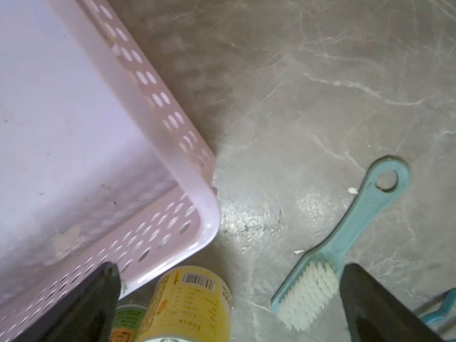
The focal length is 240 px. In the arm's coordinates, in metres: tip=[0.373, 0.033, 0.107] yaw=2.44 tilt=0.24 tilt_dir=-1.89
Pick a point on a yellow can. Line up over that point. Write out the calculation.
Yellow can: at (186, 320)
Spot straight below the gripper: (237, 173)
Offset right in the image ≈ -0.032 m
Offset up in the image ≈ -0.083 m
Image right, in the arm's axes = (cos(yaw), sin(yaw)) = (cos(2.44), sin(2.44)) = (-0.764, 0.645)
Image up, in the arm's axes = (-sin(yaw), cos(yaw)) = (-0.645, -0.764)
Move = offset right · image right + offset up · image up = -0.032 · (-0.764, 0.645) + (-0.083) · (-0.645, -0.764) = (0.078, 0.043) m
Target = tip + move = (0.373, 0.033) + (0.078, 0.043) = (0.451, 0.076) m
Length of the move = √(0.078² + 0.043²) = 0.089 m
Lined up already (within 0.02 m)? 0.089 ≥ 0.02, so no
